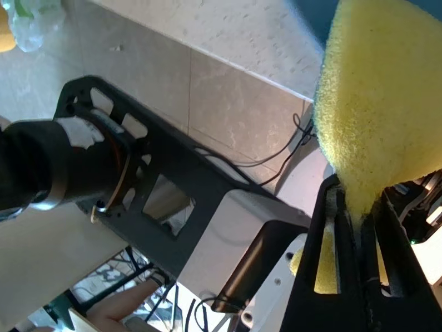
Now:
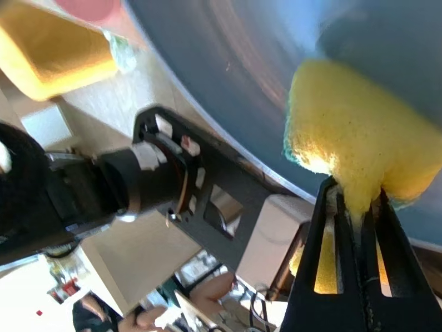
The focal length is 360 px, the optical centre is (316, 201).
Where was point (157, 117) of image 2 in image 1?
[93, 90]
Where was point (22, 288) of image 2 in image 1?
out of view
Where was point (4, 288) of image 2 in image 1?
out of view
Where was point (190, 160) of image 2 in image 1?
[134, 142]
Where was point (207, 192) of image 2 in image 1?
[149, 184]
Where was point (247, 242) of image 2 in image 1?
[196, 243]
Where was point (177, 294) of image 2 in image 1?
[71, 312]
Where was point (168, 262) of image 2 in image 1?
[66, 274]
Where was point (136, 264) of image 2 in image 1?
[20, 277]
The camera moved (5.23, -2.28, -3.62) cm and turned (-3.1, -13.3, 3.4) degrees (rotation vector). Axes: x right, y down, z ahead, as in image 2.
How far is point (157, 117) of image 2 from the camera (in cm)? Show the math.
Match in image 1: (93, 90)
Lens distortion: small
Corrected for the turn = (93, 90) rotated by (3.1, 13.3, -3.4) degrees = (187, 91)
Disparity in x = 187 − 157 = 30 px
Pixels from centre = 187 − 316 = -129 px
Depth = (focal length × move right − pixels from centre × move ahead) / disparity = (360 × 5.23 − (-129) × (-3.62)) / 30 = (1882.8 − 466.98) / 30 = 1415.82 / 30 = 47.2 cm
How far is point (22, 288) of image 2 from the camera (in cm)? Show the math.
Match in image 1: out of view, so can't triangulate
Estimated depth ≈ 315.7 cm
